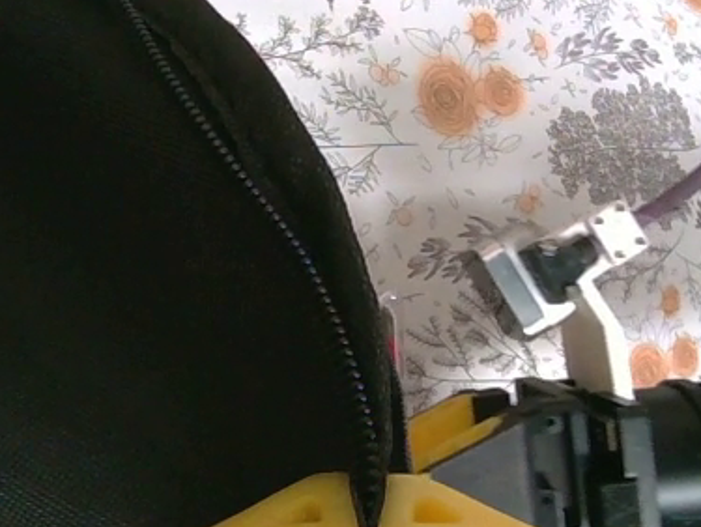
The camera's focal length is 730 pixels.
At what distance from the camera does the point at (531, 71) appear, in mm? 443 millimetres.
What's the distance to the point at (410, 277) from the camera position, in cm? 37.7 centimetres.
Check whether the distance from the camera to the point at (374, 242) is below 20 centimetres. Nope.
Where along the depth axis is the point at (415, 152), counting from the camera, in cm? 38.9 centimetres.
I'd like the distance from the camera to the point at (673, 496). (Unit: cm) 25.3 centimetres.
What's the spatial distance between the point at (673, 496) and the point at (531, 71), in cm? 27.5 centimetres.
